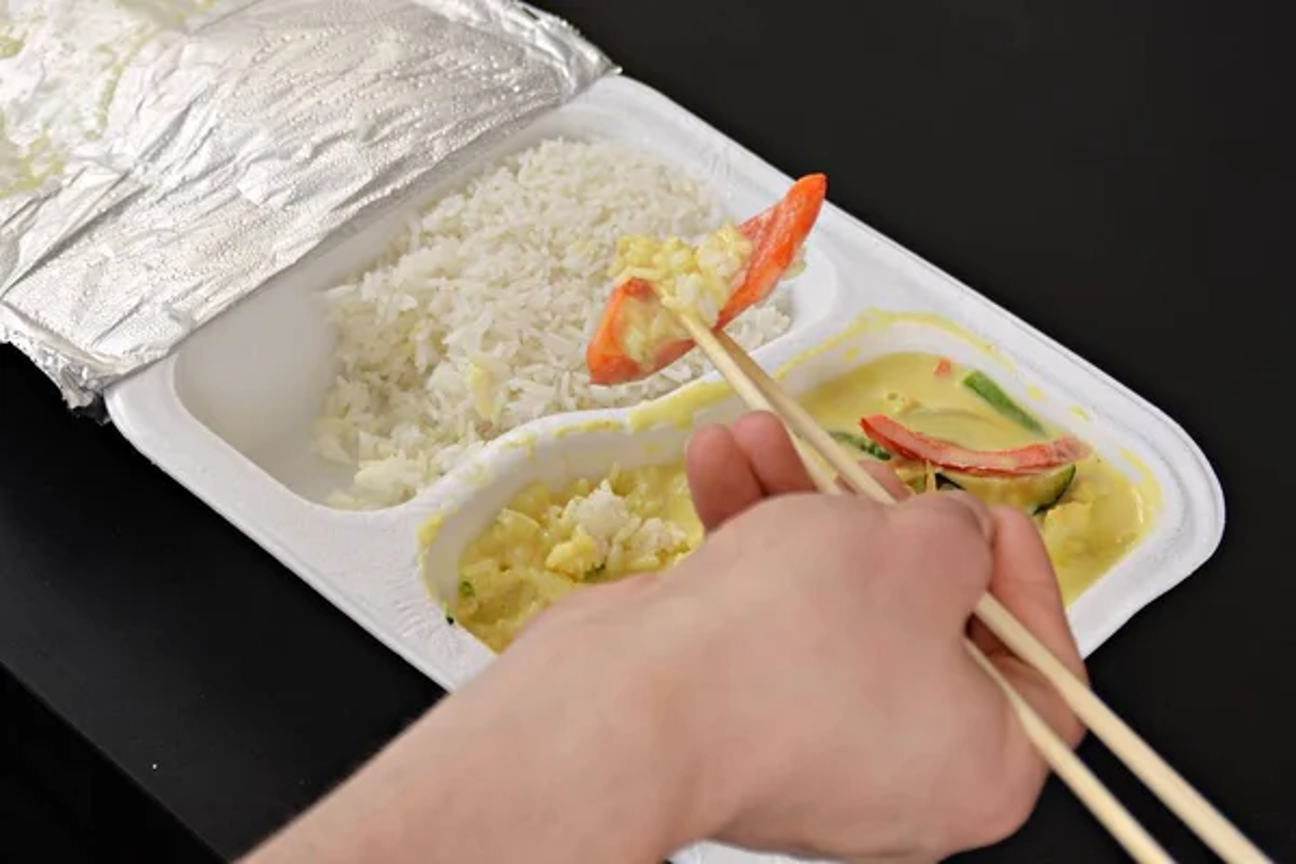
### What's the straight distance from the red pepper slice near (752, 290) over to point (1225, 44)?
24.8 centimetres

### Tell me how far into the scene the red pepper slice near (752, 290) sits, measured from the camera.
42.7 centimetres

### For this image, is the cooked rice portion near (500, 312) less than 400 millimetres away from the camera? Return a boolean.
false

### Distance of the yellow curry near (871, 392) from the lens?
52.0 centimetres

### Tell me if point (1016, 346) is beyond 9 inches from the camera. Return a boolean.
true

